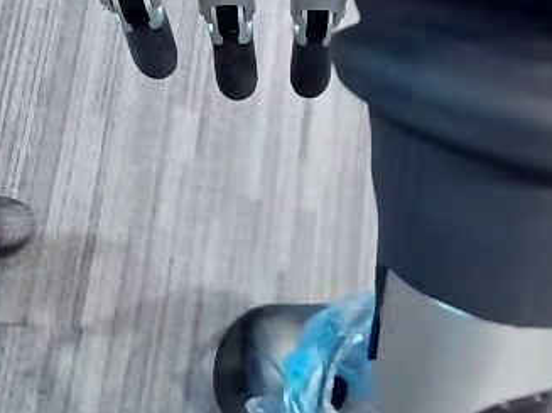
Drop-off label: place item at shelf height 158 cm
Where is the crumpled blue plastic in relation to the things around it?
The crumpled blue plastic is in the dark, rounded bin.

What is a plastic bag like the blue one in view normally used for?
It is normally used for holding or carrying things, such as rubbish.

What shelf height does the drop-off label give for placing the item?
The label gives a shelf height of 158 cm.

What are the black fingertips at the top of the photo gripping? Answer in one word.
Nothing

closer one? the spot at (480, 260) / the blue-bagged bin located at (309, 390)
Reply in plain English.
It looks like the spot at (480, 260) is nearer.

